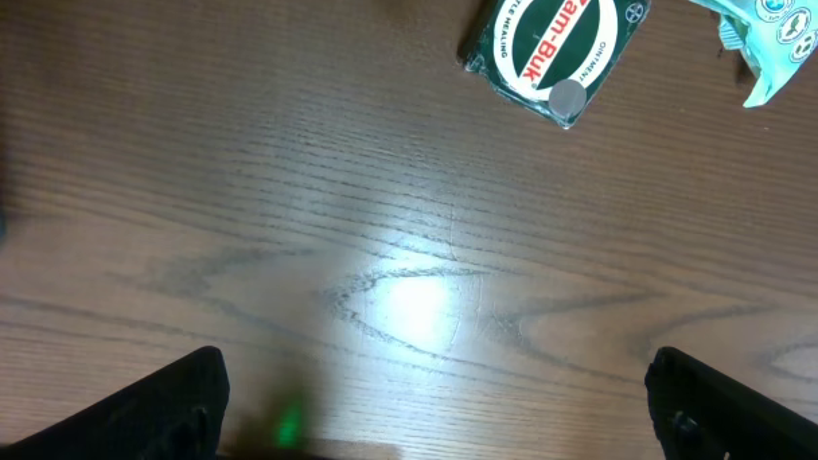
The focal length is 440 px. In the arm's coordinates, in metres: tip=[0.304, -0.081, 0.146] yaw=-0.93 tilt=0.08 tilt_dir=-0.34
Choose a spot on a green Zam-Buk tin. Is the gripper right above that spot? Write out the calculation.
Green Zam-Buk tin: at (563, 20)
Spot straight below the gripper: (415, 164)
Offset right in the image ≈ 0.063 m
Offset up in the image ≈ 0.073 m
Image right, in the arm's axes = (cos(yaw), sin(yaw)) = (cos(-0.93), sin(-0.93)) = (0.598, -0.802)
Image up, in the arm's axes = (-sin(yaw), cos(yaw)) = (0.802, 0.598)
Move = offset right × image right + offset up × image up = 0.063 × (0.598, -0.802) + 0.073 × (0.802, 0.598) = (0.096, -0.007) m
Target = tip + move = (0.304, -0.081) + (0.096, -0.007) = (0.400, -0.088) m
Distance to move = √(0.096² + (-0.007)²) = 0.096 m
Lined up (within 0.02 m)? 0.096 ≥ 0.02, so no
